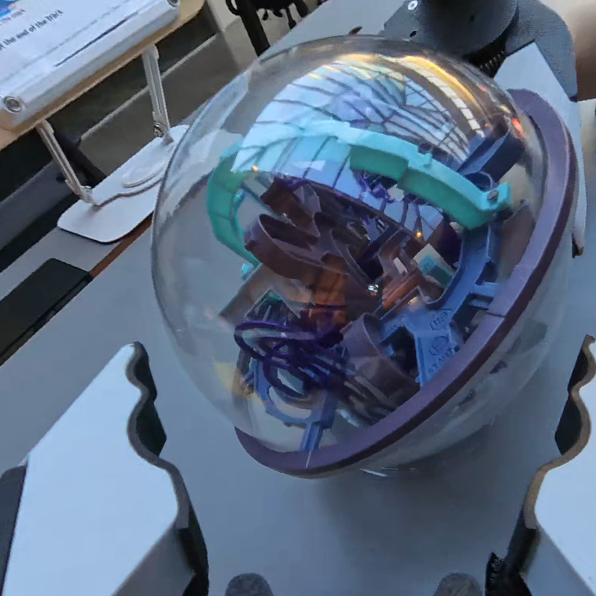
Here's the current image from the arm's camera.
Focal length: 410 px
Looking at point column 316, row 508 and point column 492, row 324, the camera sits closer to point column 492, row 324.
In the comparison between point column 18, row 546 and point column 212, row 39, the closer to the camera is point column 18, row 546.
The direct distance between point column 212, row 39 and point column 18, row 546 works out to 533.5 cm.
